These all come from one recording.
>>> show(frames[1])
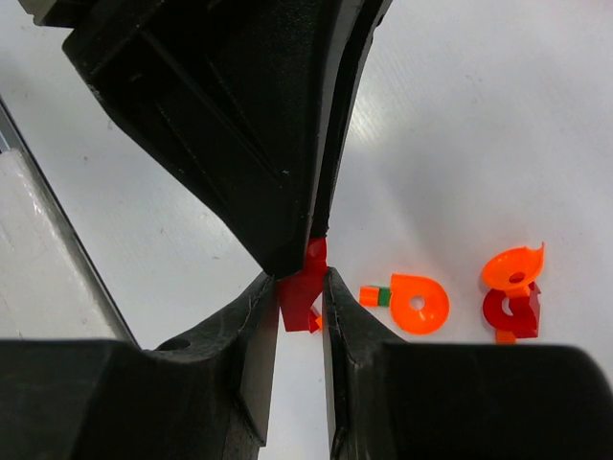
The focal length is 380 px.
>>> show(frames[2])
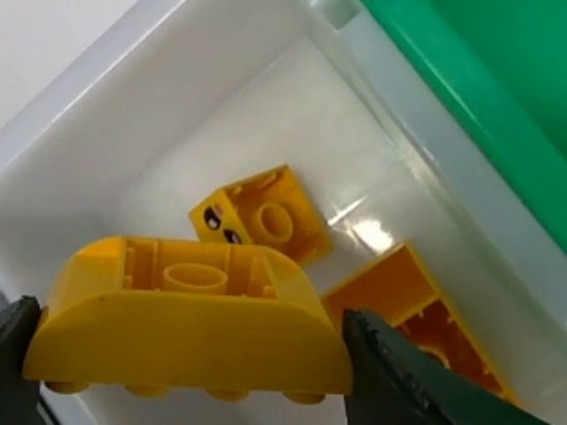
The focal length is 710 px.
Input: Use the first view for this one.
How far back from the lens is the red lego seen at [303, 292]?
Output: I'd say 0.112 meters.
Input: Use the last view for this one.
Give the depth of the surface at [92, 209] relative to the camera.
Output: 0.240 meters.
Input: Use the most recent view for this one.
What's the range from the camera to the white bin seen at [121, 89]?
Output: The camera is 0.183 meters from the white bin seen at [121, 89].
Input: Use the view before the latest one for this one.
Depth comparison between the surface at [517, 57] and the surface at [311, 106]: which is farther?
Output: The surface at [517, 57] is further away.
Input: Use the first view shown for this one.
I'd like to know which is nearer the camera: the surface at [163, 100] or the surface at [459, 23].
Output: Pretty sure it's the surface at [163, 100].
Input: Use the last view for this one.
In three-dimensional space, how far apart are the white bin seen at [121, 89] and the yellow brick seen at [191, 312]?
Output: approx 0.088 meters
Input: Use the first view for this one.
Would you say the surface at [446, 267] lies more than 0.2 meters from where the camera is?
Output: yes
